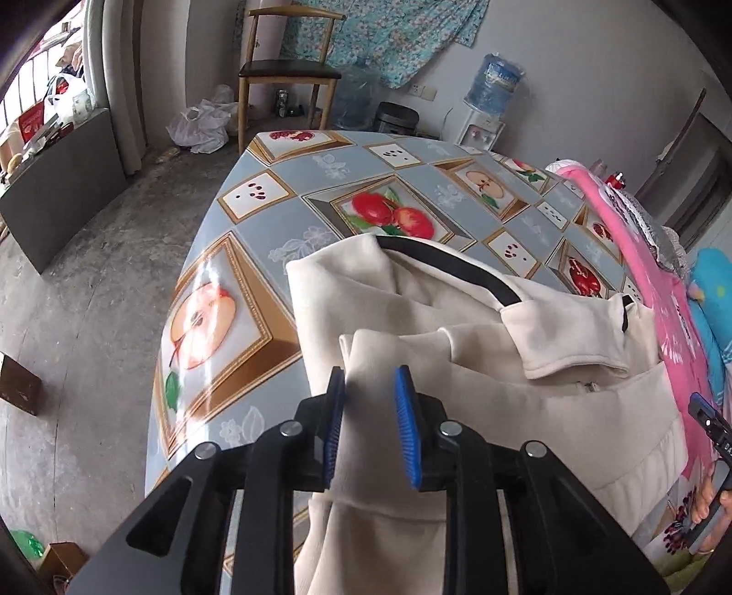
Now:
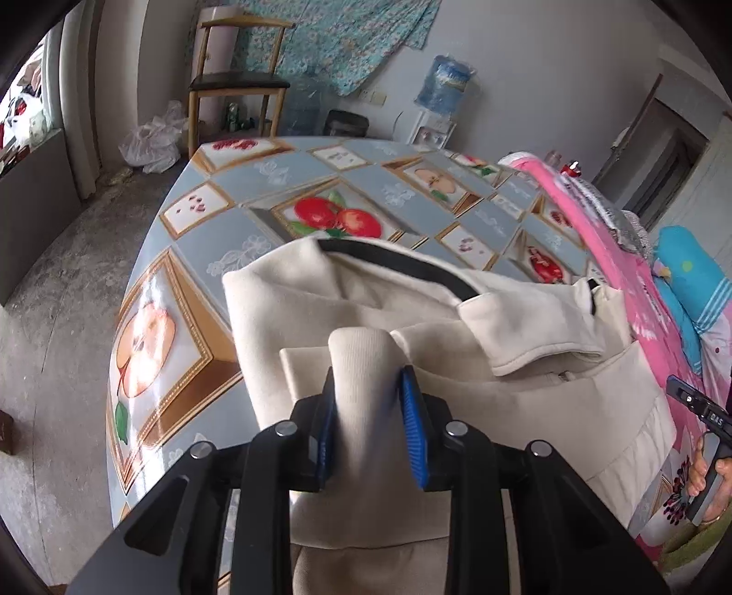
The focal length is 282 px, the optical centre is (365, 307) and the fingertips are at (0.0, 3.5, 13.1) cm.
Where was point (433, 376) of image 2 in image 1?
[473, 373]
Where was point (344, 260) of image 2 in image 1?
[399, 258]
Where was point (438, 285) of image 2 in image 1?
[483, 288]
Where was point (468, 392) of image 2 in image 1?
[502, 392]
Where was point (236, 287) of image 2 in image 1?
[299, 275]
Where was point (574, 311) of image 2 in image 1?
[606, 325]
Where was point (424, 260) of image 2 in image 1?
[472, 263]
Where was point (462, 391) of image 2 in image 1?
[496, 390]
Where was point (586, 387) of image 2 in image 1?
[608, 400]
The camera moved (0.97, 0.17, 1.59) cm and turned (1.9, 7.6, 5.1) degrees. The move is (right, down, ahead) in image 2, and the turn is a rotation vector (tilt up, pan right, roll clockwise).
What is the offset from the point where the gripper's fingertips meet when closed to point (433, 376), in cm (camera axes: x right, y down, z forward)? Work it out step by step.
In image 1: (473, 373)
Lens distortion: small
Without the rotation = (473, 373) rotated by (-1.9, -7.6, -5.1) degrees = (438, 372)
Parallax in x = 438 - 433 = 5 px, too small to triangulate
Depth by eye: about 14.4 cm
Right of the camera: about 3.6 cm
Down from the camera: about 3.7 cm
From the fingertips = (right, down, depth) - fingertips = (3.6, 3.7, 14.4) - (0.0, 3.5, 13.1) = (3.6, 0.2, 1.3) cm
Between the fingers? maybe
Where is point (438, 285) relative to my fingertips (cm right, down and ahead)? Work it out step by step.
In image 1: (483, 288)
Lens distortion: small
Without the rotation = (483, 288) rotated by (-1.9, -7.6, -5.1) degrees = (439, 290)
Parallax in y = 290 - 285 = 5 px, too small to triangulate
Depth by eye: about 19.7 cm
Right of the camera = (x - centre x) * depth / focal length = (438 - 365) * 19.7 / 282 = 5.1 cm
Down from the camera = (y - centre y) * depth / focal length = (285 - 307) * 19.7 / 282 = -1.5 cm
From the fingertips = (right, down, depth) - fingertips = (5.1, -1.5, 19.7) - (0.0, 3.5, 13.1) = (5.1, -5.0, 6.6) cm
Between the fingers? no
